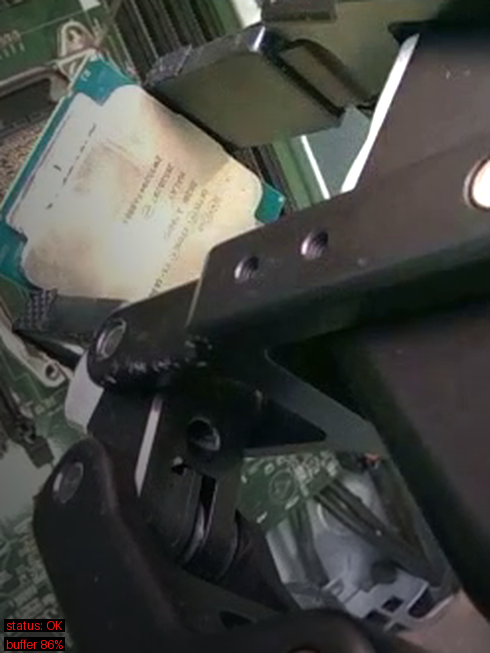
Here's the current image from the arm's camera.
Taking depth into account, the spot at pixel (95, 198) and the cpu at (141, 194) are 0.9 cm apart.
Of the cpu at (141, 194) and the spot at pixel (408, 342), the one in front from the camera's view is the spot at pixel (408, 342).
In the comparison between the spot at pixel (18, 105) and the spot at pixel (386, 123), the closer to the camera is the spot at pixel (386, 123).
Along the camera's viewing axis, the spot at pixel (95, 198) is 14.2 cm out.
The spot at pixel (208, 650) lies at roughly 7.6 cm from the camera.
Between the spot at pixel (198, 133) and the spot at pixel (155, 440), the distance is 7.1 cm.
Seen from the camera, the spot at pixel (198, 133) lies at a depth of 15.3 cm.
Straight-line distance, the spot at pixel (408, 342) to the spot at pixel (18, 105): 19.5 cm.
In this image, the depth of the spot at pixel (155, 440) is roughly 10.7 cm.
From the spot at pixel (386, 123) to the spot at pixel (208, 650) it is 6.0 cm.
